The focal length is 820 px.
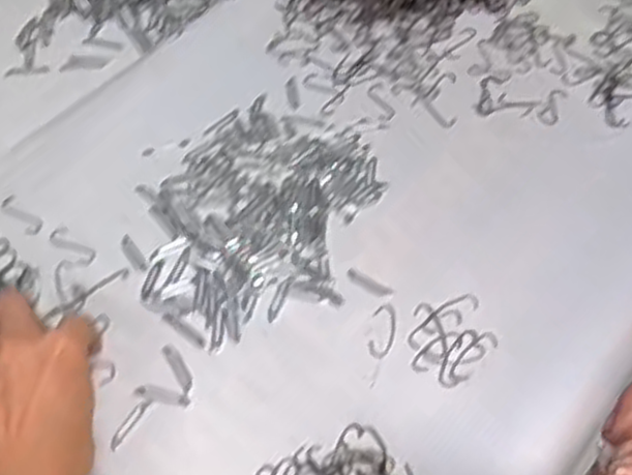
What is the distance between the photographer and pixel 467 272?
0.539 m

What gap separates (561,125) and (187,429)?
1.167ft

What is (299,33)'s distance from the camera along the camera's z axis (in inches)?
26.58

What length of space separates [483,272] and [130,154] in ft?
0.861

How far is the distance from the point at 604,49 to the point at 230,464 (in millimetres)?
449

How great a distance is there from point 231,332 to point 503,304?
17.3 cm

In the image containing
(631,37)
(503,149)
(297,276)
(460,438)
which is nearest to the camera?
(460,438)

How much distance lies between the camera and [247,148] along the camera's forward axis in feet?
1.952

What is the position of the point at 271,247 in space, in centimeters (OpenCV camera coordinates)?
(-3.0, 0.7, 54.6)

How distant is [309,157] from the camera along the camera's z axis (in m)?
0.592

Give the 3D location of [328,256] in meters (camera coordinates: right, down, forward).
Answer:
(0.008, 0.012, 0.543)

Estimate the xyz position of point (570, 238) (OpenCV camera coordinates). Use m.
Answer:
(0.176, 0.001, 0.573)

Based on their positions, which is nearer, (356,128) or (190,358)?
(190,358)

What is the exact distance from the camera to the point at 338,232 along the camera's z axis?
0.556 metres

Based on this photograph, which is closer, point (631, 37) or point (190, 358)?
point (190, 358)

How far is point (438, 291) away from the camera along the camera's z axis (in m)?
0.530

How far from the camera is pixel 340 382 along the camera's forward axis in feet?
1.616

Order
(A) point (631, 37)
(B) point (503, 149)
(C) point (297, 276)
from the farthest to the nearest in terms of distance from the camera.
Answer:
(A) point (631, 37) → (B) point (503, 149) → (C) point (297, 276)

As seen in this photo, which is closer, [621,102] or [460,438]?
[460,438]

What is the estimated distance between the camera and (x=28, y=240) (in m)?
0.547

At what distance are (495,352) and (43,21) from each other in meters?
0.450

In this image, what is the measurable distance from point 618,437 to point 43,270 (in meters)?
0.380

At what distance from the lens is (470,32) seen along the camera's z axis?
68.0cm
